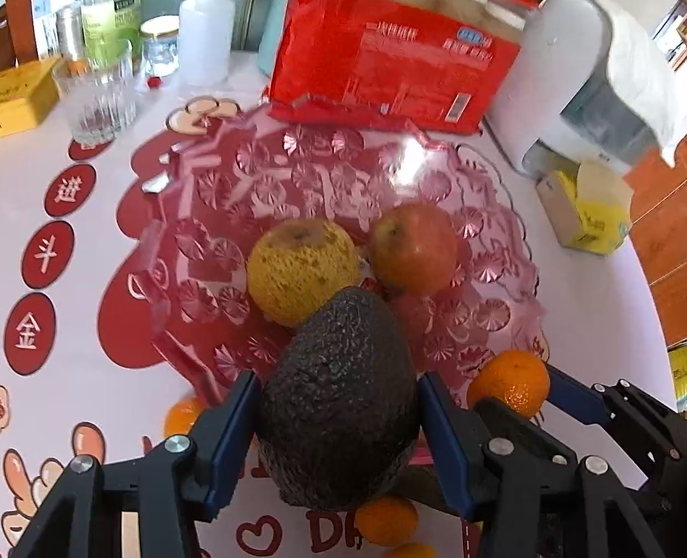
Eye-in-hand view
1. What's the depth of the point at (x=387, y=327) in this frame?
A. 4.4 inches B. 2.4 inches
A. 4.4 inches
2. Find the real distance, not the image one, between the point at (x=252, y=409) and the point at (x=387, y=327).
A. 2.0 inches B. 1.2 inches C. 0.7 inches
A. 2.0 inches
3. Which sits further from the lens, the point at (x=252, y=409) or the point at (x=106, y=245)?
A. the point at (x=252, y=409) B. the point at (x=106, y=245)
B. the point at (x=106, y=245)
4. How far would I have to move to get from the point at (x=45, y=211) to the point at (x=354, y=1) in a straight line?
A. 12.7 inches B. 7.1 inches
A. 12.7 inches
5. Looking at this photo, what's the depth of the point at (x=354, y=1)?
A. 8.7 inches B. 2.2 inches C. 4.4 inches D. 17.2 inches
A. 8.7 inches
